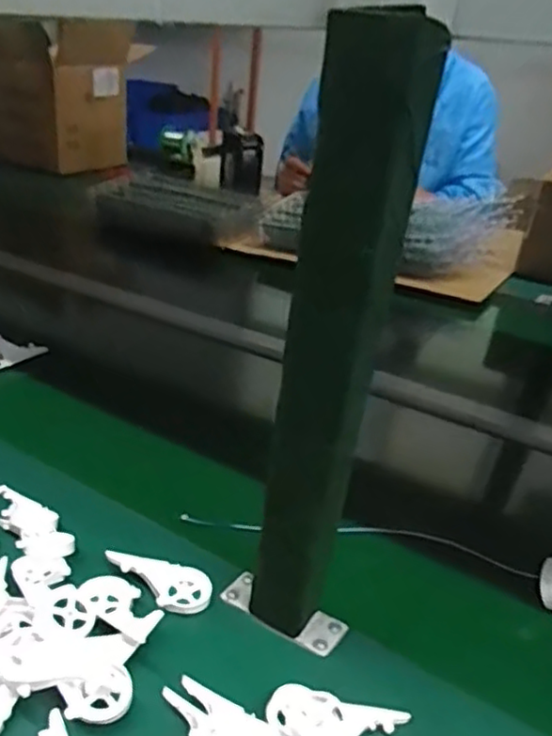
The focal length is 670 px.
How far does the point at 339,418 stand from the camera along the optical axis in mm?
446

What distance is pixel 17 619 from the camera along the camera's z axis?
1.498 ft

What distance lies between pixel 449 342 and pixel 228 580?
0.972 metres

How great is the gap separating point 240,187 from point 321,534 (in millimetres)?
1243

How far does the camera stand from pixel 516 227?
54.69 inches

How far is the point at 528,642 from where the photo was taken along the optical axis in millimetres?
593

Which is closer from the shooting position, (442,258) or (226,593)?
(226,593)

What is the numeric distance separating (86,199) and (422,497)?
3.148ft

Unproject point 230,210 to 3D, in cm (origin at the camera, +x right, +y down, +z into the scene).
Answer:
(-10.3, -29.4, 142.7)

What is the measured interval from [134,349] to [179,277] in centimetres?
35.0

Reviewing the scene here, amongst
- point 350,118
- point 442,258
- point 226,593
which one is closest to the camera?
point 350,118

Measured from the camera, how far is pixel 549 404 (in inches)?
53.07

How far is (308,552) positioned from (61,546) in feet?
0.716

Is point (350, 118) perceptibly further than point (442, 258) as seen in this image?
No

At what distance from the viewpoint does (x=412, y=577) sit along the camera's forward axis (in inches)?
25.04

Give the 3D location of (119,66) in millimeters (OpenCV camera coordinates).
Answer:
(-408, -725, 1818)

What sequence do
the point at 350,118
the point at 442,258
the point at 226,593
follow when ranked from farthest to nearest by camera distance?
the point at 442,258, the point at 226,593, the point at 350,118

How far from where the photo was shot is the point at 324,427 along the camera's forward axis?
0.450 meters

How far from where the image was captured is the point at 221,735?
1.293 ft

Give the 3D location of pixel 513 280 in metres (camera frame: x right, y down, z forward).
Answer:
(0.406, -0.132, 1.333)

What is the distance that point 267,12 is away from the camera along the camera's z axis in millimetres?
410

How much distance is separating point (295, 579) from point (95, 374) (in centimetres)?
143.4

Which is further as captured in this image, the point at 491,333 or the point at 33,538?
the point at 491,333
